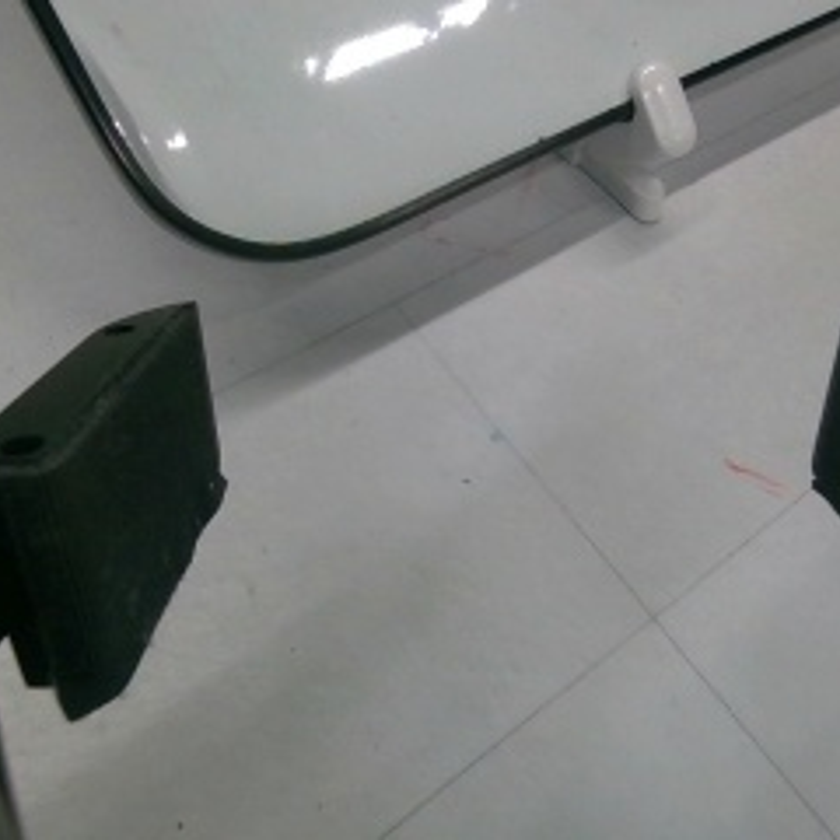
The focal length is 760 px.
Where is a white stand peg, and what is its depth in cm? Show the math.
Position in the image: (624, 155)
Opposite edges: (608, 191), (684, 100)
Size in the image = sqrt((684 - 608)^2 + (191 - 100)^2) = 119 px
Physical size ≈ 3.1 cm
Depth = focal length * physical size / size in the image = 760 * 3.1 / 119 = 19.8 cm
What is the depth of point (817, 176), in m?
0.22
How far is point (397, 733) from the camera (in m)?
0.13
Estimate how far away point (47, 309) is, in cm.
16.9
